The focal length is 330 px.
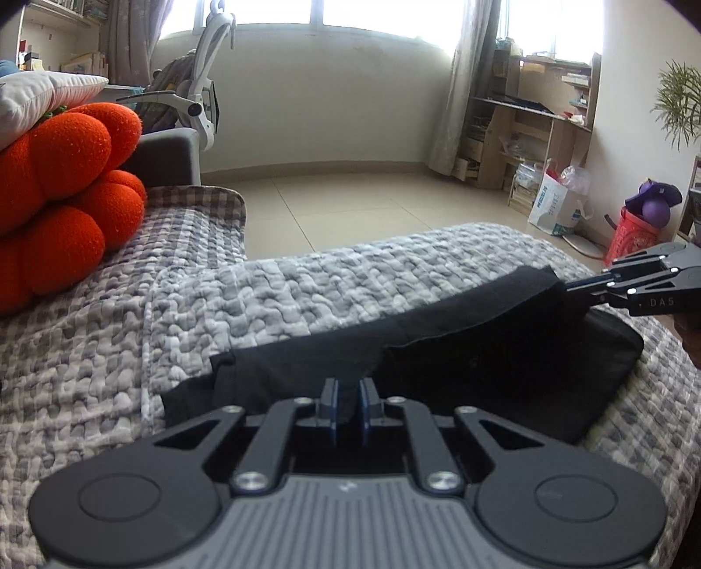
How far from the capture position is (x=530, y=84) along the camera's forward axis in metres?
1.805

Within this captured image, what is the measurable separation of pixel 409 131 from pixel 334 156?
62.1cm

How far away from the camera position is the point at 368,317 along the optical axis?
293mm

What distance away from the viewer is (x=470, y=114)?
2062 millimetres

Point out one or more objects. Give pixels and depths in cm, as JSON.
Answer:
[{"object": "black garment", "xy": [482, 350], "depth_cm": 21.4}, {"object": "grey checked quilt", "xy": [307, 285], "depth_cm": 32.0}]

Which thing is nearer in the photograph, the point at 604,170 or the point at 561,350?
the point at 561,350

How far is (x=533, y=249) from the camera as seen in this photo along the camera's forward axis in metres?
0.448

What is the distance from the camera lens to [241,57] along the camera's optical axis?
59.82 inches

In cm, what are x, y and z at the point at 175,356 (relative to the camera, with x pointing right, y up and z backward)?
(-13.7, -3.9, -23.4)

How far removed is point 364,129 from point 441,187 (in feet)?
2.255

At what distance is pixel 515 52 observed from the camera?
5.718 ft

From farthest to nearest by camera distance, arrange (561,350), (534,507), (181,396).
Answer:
(561,350)
(181,396)
(534,507)

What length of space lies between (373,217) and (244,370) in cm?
148.6

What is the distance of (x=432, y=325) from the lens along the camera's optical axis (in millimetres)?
261

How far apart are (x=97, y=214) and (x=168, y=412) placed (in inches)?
13.46

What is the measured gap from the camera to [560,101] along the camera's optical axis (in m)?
1.589

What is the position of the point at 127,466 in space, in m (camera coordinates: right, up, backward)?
(-0.048, -0.035, -0.054)

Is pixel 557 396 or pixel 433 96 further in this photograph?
pixel 433 96
